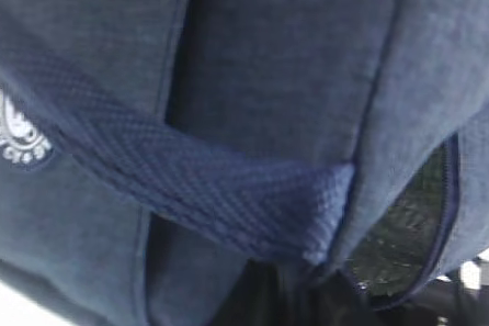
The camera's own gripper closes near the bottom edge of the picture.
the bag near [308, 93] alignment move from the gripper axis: Right: 0.3 centimetres; up: 4.7 centimetres.
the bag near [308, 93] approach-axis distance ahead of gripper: 1.0 centimetres.
